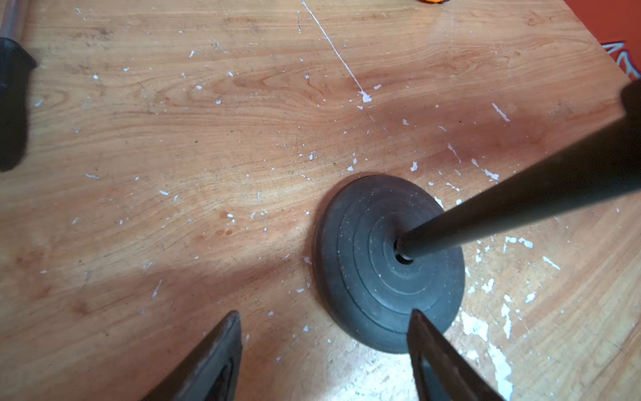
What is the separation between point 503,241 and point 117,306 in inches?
11.04

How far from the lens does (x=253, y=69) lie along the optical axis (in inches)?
7.52

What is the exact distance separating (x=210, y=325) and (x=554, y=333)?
0.846 ft

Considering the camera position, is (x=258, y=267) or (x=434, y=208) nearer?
(x=258, y=267)

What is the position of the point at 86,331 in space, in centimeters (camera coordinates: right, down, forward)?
(-11.8, 6.4, 11.2)

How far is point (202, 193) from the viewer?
147 mm

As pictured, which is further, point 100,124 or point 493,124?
point 493,124

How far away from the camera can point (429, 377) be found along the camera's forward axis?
8.0cm

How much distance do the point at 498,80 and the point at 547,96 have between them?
8.6 centimetres

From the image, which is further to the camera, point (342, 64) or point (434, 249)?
point (342, 64)

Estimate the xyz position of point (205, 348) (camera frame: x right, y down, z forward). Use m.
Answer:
(-0.038, 0.047, 0.072)

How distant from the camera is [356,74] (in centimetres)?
22.1

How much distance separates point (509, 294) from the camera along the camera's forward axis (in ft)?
0.60

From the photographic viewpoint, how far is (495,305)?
6.93 inches

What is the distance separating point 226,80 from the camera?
7.11 inches

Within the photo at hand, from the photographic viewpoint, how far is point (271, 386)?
12.3 centimetres

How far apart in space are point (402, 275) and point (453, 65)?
0.830 feet

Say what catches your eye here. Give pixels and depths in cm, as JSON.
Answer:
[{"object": "pole", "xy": [519, 194], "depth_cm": 6.4}]
